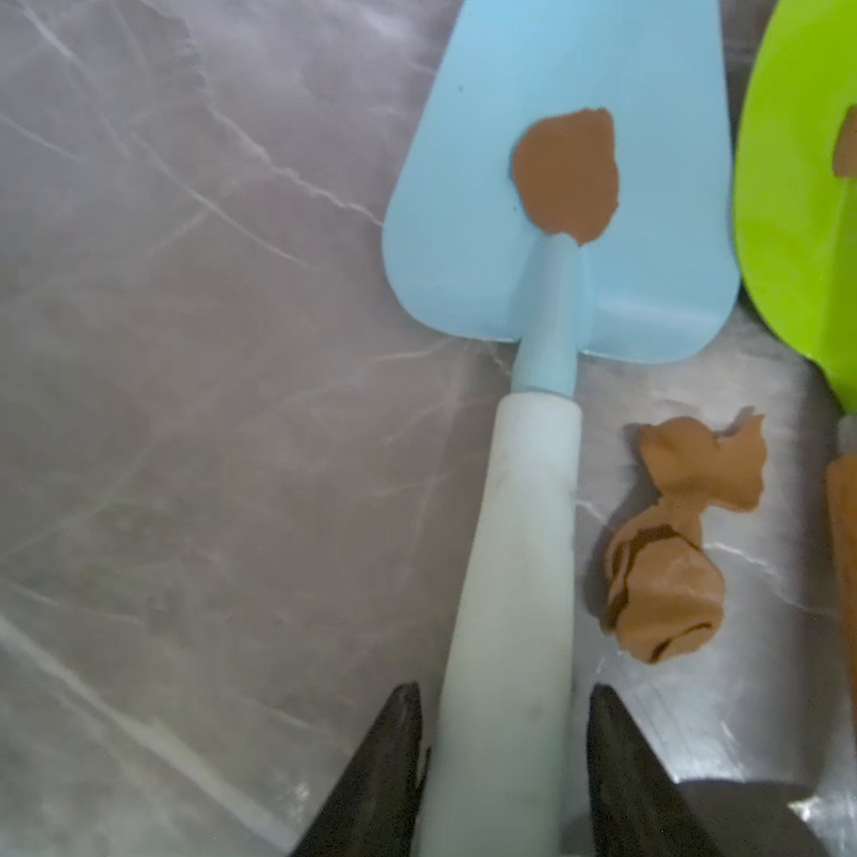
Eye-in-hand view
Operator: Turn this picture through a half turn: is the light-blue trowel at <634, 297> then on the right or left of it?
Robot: Left.
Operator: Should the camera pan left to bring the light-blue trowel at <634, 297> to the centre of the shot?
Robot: No.
